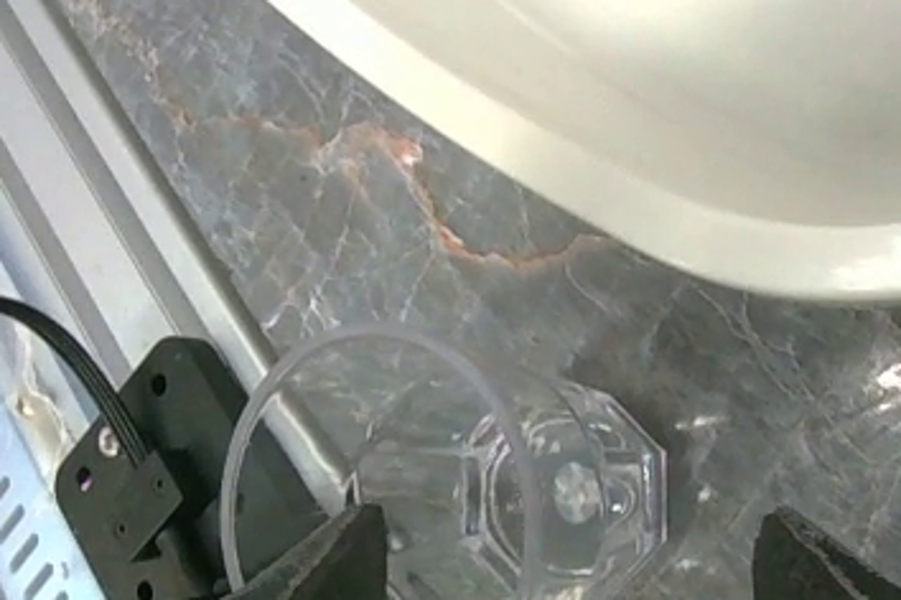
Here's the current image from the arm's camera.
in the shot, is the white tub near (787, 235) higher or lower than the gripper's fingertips Higher
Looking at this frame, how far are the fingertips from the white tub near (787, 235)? About 5.7 cm
